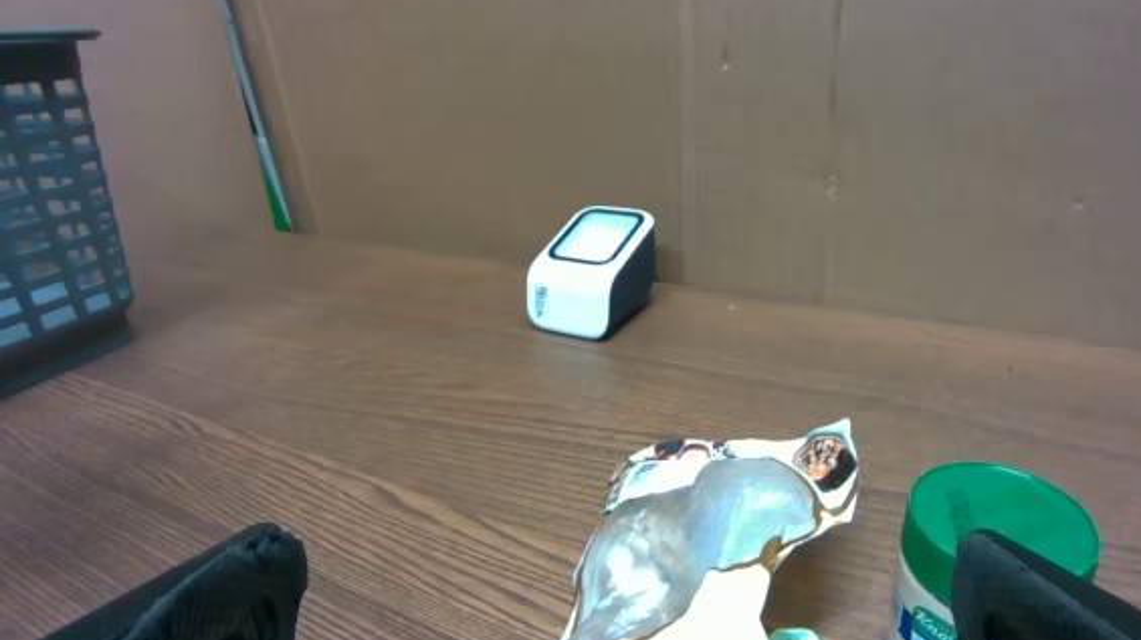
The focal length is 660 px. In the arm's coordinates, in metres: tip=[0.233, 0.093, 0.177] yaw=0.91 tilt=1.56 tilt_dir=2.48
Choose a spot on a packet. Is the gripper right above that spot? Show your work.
Packet: pixel (715, 503)
Spot straight below the gripper: below the image
Offset right in the image ≈ 0.027 m
Offset up in the image ≈ 0.162 m
Image right, in the arm's axes = (cos(yaw), sin(yaw)) = (cos(0.91), sin(0.91)) = (0.614, 0.790)
Image up, in the arm's axes = (-sin(yaw), cos(yaw)) = (-0.790, 0.614)
Move = offset right × image right + offset up × image up = 0.027 × (0.614, 0.790) + 0.162 × (-0.790, 0.614) = (-0.111, 0.121) m
Target = tip + move = (0.233, 0.093) + (-0.111, 0.121) = (0.122, 0.214) m
Length of the move = √((-0.111)² + 0.121²) = 0.164 m
Lined up (within 0.02 m)? 0.164 ≥ 0.02, so no
